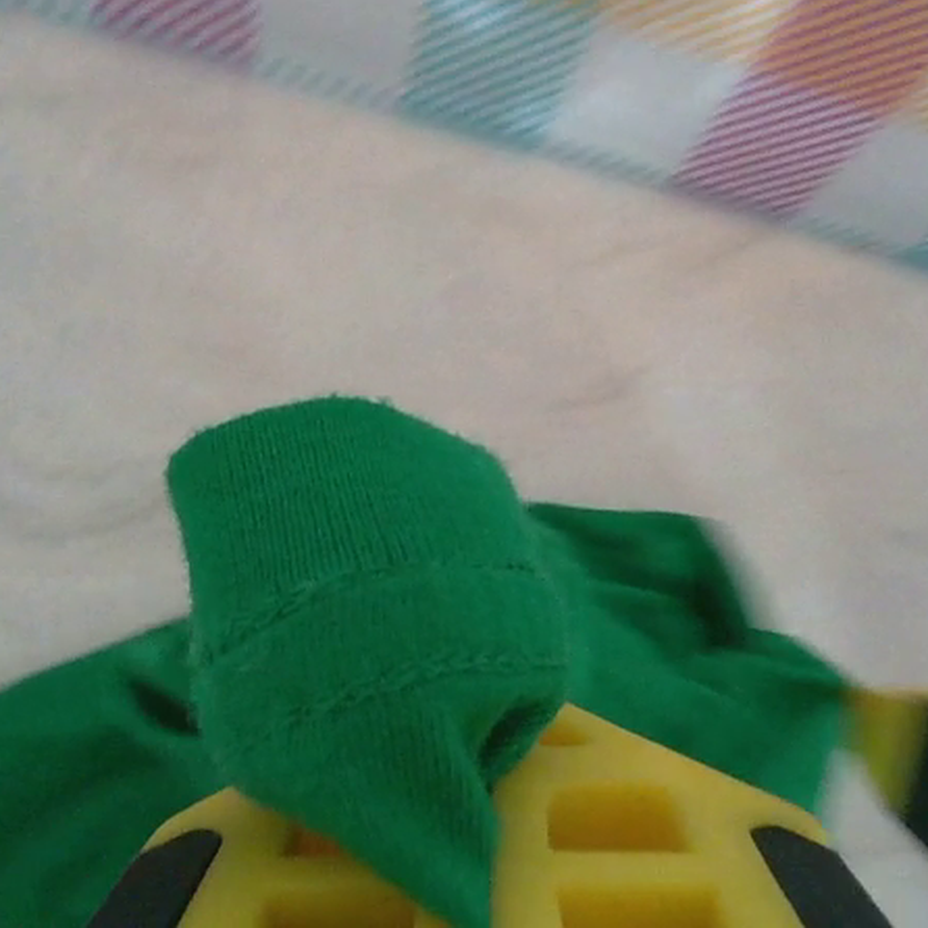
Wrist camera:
[request] How far is the cloth near (46, 783) from the tool's pointing line, up or down, in the wrist camera image? No need to be exact. Don't use digits.
[reply] down one hundred sixty-five millimetres
[request] Report the depth value at the cloth near (46, 783). No need to be exact. Don't use digits.
[reply] two hundred eighty-six millimetres
[request] State the lateral offset of the cloth near (46, 783) with respect to the gripper tips. No need to be exact. Don't use digits.
[reply] left one hundred fifty-two millimetres
